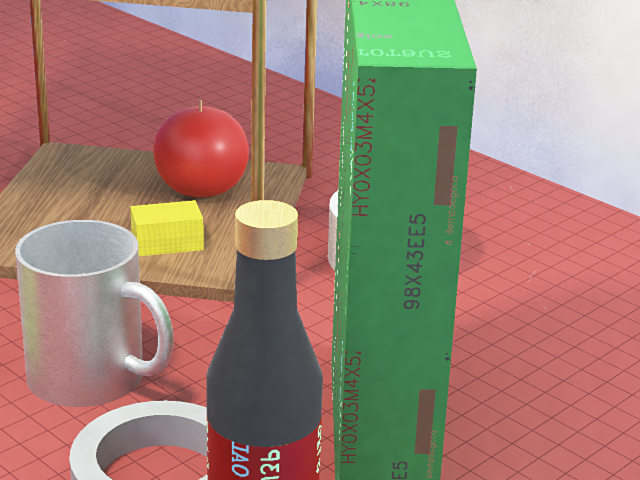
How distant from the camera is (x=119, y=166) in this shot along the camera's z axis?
1215 millimetres

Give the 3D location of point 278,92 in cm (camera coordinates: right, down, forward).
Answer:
(-4.4, -15.6, 141.7)

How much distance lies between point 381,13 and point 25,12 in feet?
3.255

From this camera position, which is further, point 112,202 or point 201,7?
point 112,202

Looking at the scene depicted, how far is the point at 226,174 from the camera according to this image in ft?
3.710

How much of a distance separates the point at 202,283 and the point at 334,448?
221 millimetres

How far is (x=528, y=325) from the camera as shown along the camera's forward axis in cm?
101.0

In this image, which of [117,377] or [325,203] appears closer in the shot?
[117,377]

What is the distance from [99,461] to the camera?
0.829 m

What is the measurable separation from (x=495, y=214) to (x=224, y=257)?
0.256 metres

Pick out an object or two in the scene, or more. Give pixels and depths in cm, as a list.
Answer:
- bottle (264, 361): 66.1 cm
- mug (86, 313): 86.6 cm

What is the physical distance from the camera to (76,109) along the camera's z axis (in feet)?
4.458

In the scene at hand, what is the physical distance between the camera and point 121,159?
4.029 ft

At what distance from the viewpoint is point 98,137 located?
4.259ft

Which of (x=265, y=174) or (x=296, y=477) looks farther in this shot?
(x=265, y=174)

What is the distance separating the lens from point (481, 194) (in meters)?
1.210

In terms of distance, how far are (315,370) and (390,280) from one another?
0.067m

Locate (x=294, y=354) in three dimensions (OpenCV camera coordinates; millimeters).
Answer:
(-13, 57, 666)
